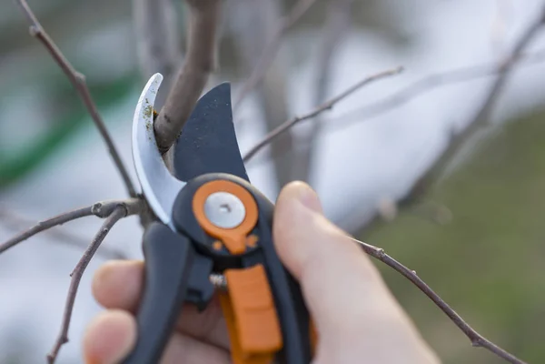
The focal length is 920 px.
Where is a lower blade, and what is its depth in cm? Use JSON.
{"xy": [209, 139], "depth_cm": 36.1}
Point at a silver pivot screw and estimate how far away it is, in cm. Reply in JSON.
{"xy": [224, 209], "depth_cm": 34.3}
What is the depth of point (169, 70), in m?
0.486
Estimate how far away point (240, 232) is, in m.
0.342
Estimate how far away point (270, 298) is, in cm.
33.4
